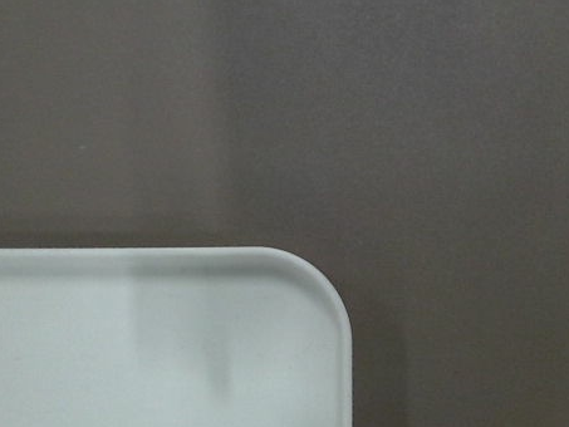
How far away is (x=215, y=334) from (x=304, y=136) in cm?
8.0

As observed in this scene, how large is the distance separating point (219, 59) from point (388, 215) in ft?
0.285

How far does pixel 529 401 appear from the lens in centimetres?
19.6

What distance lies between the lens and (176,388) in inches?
8.48

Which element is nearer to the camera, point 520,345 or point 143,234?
point 520,345

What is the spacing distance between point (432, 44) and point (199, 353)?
141 millimetres

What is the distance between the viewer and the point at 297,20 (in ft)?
0.719

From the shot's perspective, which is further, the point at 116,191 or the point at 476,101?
the point at 116,191

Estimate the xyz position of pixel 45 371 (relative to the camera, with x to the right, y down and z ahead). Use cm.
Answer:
(-9.1, 6.0, 22.4)

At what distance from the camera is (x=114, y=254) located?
0.716 ft

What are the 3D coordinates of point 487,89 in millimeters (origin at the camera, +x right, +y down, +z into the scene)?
(73, -44, 206)

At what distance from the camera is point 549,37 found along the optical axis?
0.203 m

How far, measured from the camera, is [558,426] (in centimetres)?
19.4

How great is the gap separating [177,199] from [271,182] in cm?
3.7

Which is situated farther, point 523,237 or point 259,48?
point 259,48

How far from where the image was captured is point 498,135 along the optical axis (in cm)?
20.4

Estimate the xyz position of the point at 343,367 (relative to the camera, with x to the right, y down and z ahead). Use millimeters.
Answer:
(20, 54, 199)

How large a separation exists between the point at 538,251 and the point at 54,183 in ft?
0.601

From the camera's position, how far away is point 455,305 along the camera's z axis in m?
0.203

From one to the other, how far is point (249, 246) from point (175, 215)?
3.1cm

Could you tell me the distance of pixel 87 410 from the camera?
0.220m
